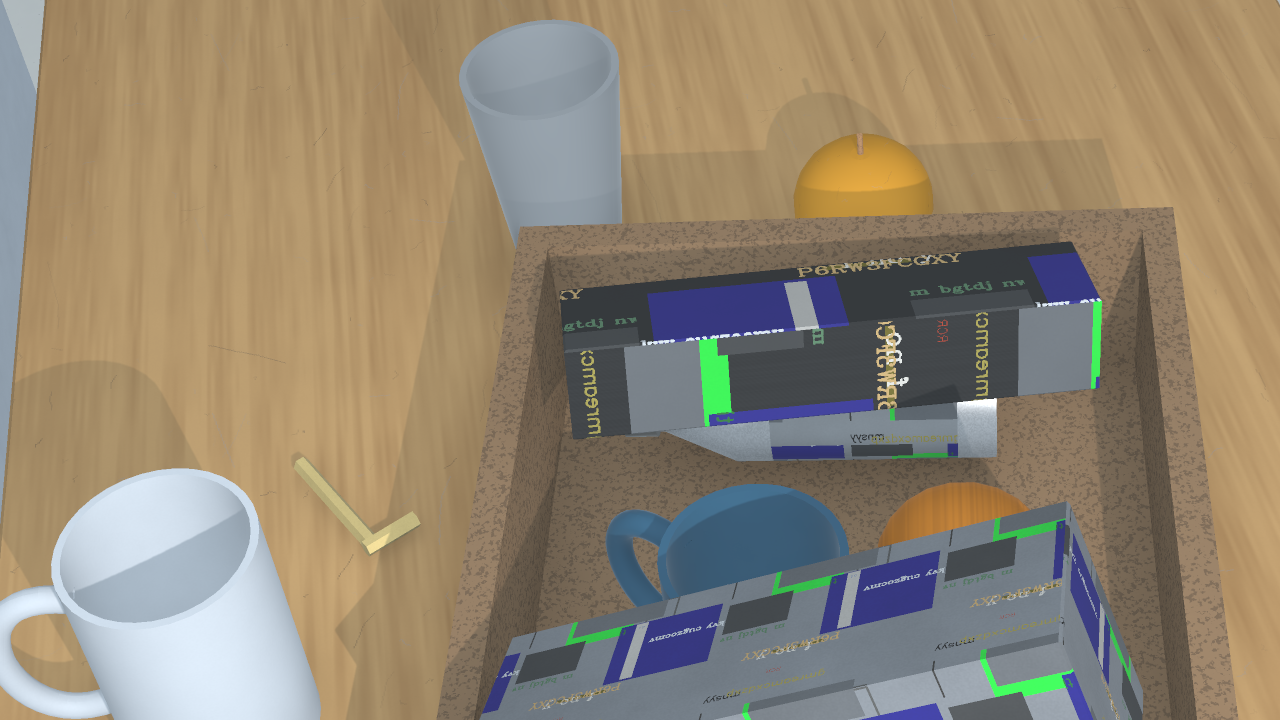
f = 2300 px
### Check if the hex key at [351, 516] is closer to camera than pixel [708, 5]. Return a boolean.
True

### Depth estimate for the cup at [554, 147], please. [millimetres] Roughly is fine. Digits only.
955

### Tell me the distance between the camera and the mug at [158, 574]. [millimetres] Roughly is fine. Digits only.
851

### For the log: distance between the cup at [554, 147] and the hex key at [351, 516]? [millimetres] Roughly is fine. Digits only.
174

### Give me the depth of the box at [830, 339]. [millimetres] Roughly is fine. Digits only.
835

